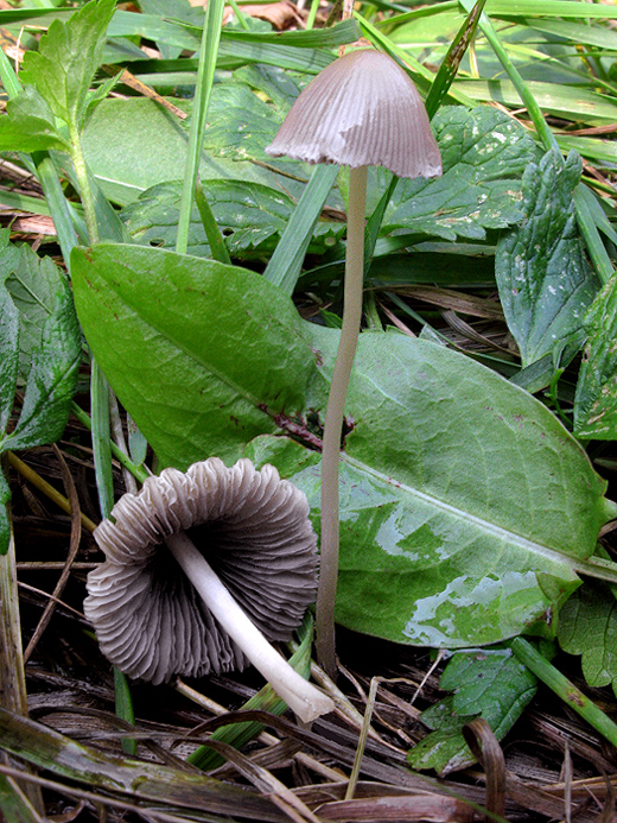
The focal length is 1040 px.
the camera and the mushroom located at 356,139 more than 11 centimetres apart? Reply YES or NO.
YES
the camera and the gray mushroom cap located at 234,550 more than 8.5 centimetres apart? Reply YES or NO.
YES
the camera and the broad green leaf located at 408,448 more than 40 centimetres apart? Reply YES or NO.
NO
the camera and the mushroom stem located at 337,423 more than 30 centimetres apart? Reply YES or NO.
NO
